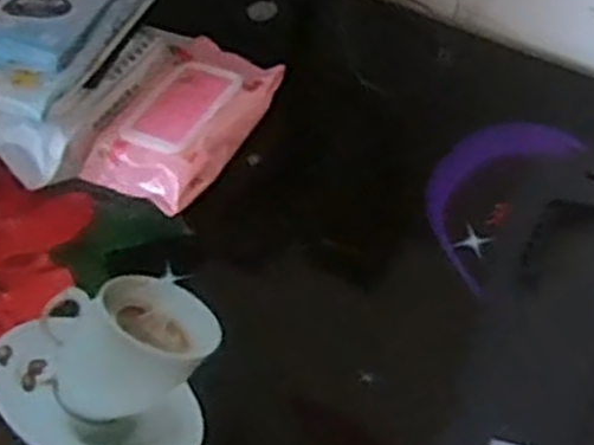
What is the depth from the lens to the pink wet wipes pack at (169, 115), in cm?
71.4
